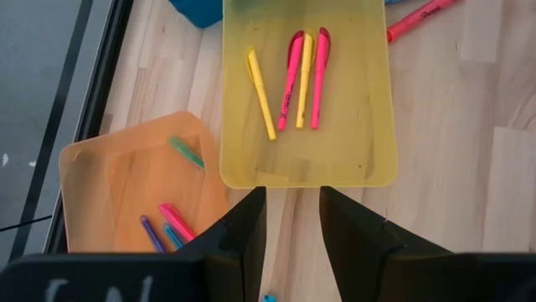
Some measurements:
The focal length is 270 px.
Gripper needs to go left or right to reach the purple marker at (146, 221)?

Left

The yellow bin at (341, 154), left of the hand or right of it?

Right

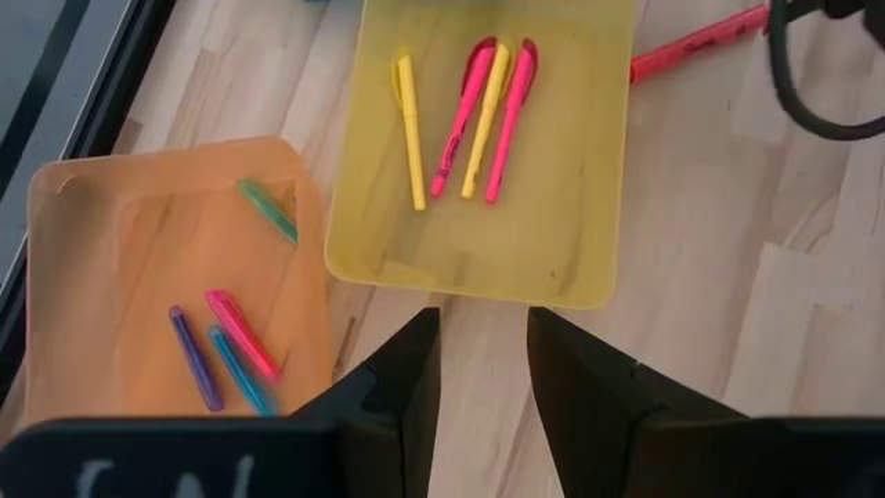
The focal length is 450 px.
Gripper needs to go left or right to reach the pink marker at (527, 62)?

Right

The yellow marker at (404, 78), left of the hand or right of it?

Left

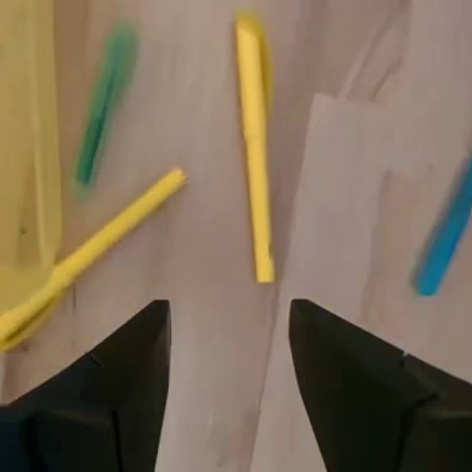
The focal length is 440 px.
Gripper needs to go left or right to reach the yellow marker at (18, 322)?

Left

The blue marker at (449, 231), left of the hand or right of it?

Right

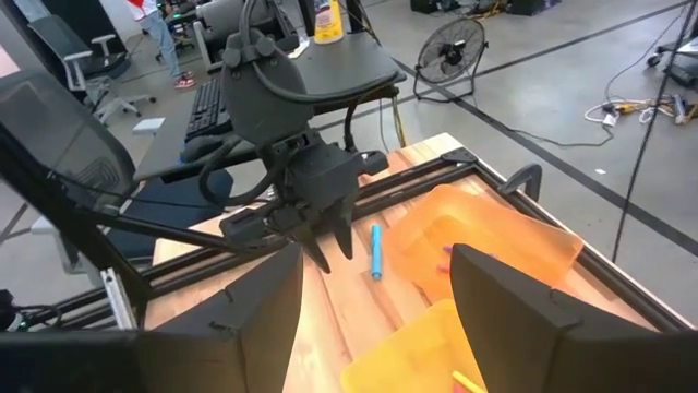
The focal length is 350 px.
Gripper needs to go left or right to reach the yellow bin at (410, 365)?

Right

